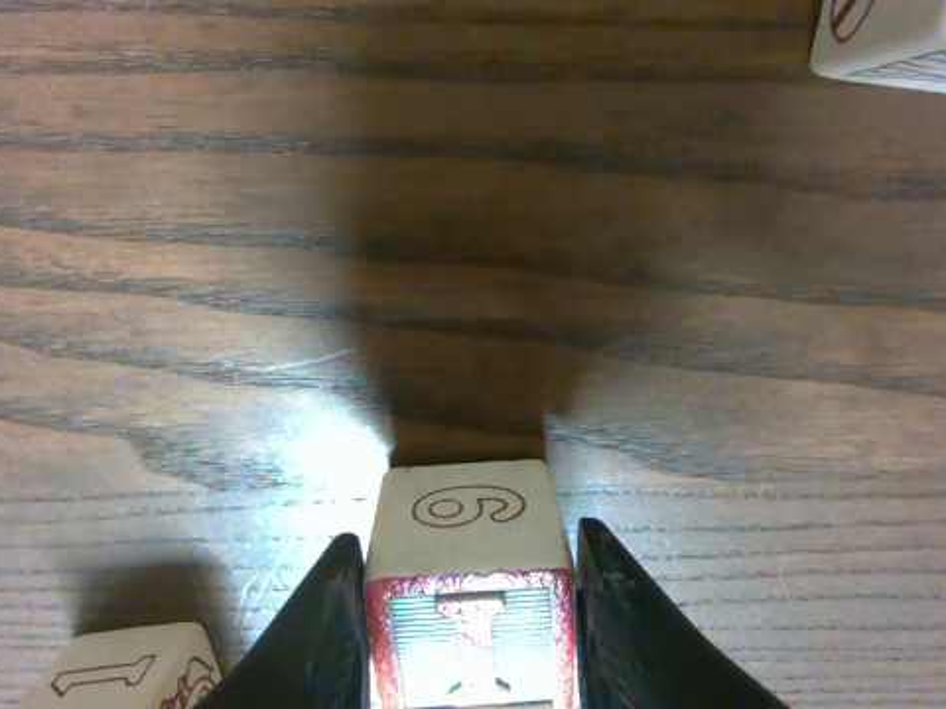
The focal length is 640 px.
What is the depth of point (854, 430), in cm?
11.4
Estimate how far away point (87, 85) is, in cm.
10.3
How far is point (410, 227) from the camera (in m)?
0.107
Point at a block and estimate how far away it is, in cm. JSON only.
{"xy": [131, 668], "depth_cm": 12.0}
